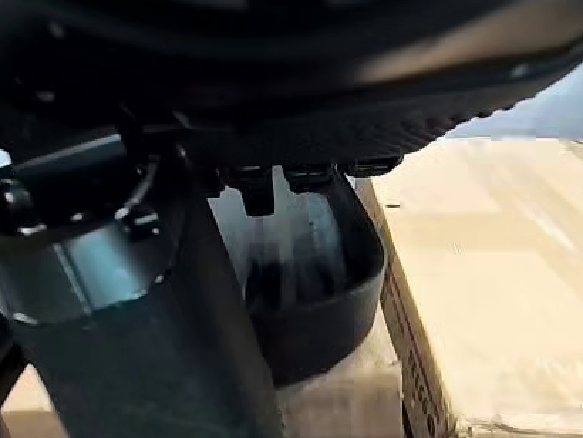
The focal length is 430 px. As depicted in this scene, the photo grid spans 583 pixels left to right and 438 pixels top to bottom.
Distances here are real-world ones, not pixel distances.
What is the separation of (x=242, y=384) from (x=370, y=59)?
0.05m

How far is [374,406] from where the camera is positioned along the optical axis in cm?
14.3

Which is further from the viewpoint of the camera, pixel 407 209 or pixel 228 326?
pixel 407 209

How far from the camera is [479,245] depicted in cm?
22.4

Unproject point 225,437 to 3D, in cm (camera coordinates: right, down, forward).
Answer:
(-1.0, 3.5, 6.4)

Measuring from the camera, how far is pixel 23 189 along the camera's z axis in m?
0.05

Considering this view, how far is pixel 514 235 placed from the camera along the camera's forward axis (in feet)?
0.77

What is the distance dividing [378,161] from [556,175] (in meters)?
0.26

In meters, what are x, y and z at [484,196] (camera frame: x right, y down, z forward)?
(0.115, -0.012, 0.269)

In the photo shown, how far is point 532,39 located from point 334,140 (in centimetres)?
2.7

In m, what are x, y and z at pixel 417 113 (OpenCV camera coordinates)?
(0.018, -0.015, 0.065)

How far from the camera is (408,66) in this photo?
0.181ft

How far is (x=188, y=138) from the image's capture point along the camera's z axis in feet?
0.21

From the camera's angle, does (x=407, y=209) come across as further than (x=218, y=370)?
Yes

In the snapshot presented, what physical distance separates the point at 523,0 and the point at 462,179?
25.3cm

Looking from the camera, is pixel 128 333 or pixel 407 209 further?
pixel 407 209

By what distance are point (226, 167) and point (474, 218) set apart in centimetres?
20.6

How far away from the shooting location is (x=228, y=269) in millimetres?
71

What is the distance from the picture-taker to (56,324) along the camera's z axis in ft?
0.16

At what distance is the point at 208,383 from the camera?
0.197 ft
